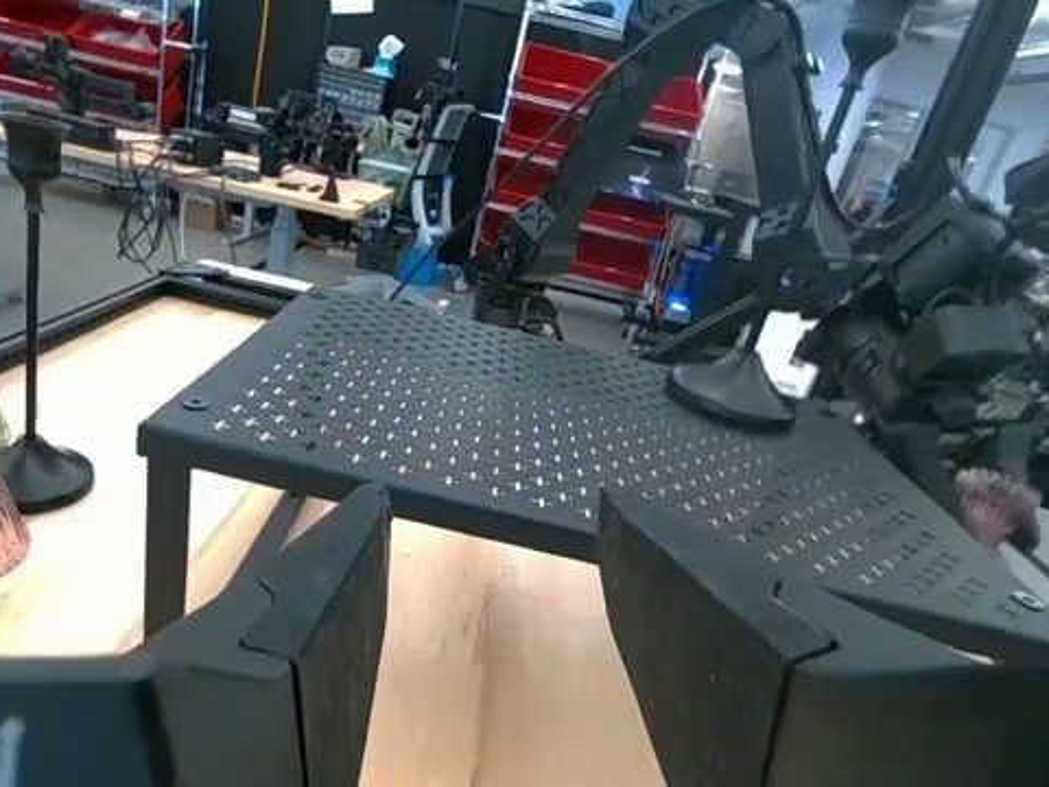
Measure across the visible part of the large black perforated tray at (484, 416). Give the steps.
Actual size ≈ 31.5 cm
Opposite edges: (216, 366), (979, 547)
Apparent size = √((979 - 216)² + (547 - 366)²) = 784 px
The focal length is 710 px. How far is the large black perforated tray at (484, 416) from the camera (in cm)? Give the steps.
Depth = focal length · actual size / apparent size = 710 · 31.5 / 784 = 28.5 cm
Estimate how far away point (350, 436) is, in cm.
25.8
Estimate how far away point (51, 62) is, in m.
2.190
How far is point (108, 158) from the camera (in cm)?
197.6
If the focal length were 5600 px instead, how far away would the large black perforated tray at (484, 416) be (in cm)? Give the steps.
Depth = focal length · actual size / apparent size = 5600 · 31.5 / 784 = 225.0 cm
